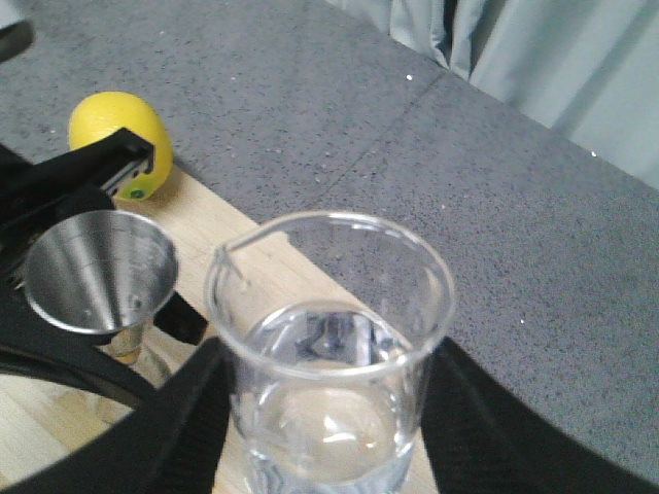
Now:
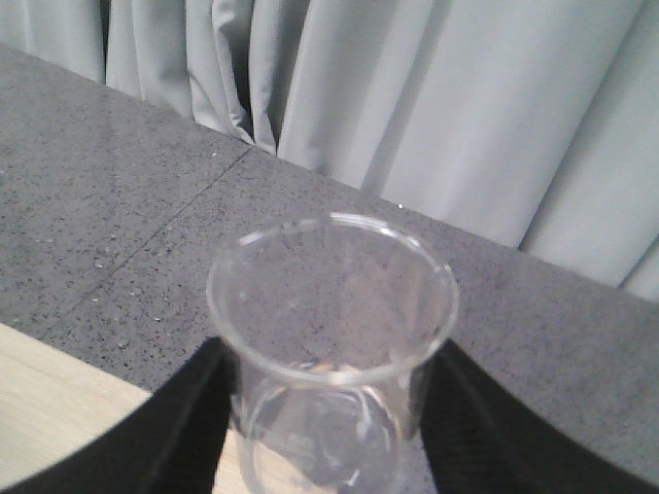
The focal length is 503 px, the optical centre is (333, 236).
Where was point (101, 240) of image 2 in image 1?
[318, 156]
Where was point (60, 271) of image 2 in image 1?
[288, 181]
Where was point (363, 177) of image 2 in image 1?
[558, 117]
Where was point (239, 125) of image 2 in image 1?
[437, 46]
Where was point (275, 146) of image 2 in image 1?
[469, 72]
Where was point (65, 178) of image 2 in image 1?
[284, 90]
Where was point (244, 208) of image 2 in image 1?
[438, 138]
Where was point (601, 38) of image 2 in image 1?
out of view
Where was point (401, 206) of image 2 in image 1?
[594, 154]
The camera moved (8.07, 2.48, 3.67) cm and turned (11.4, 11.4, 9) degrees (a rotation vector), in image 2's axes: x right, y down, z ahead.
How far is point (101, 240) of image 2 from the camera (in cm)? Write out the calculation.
In image 1: (318, 156)
Lens distortion: small
With the camera's turn undone = (318, 156) rotated by (-11.4, -11.4, -9) degrees = (212, 267)
Disparity in x = 212 - 101 = 111 px
Pixels from centre = 212 - 333 = -121 px
Depth = (focal length * move right - pixels from centre * move ahead) / disparity = (503 * 8.07 - (-121) * 3.67) / 111 = (4059.21 - (-444.07)) / 111 = 4503.28 / 111 = 40.6 cm
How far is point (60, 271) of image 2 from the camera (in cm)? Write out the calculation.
In image 1: (288, 181)
Lens distortion: small
With the camera's turn undone = (288, 181) rotated by (-11.4, -11.4, -9) degrees = (184, 297)
Disparity in x = 184 - 60 = 124 px
Pixels from centre = 184 - 333 = -149 px
Depth = (focal length * move right - pixels from centre * move ahead) / disparity = (503 * 8.07 - (-149) * 3.67) / 124 = (4059.21 - (-546.83)) / 124 = 4606.04 / 124 = 37.1 cm
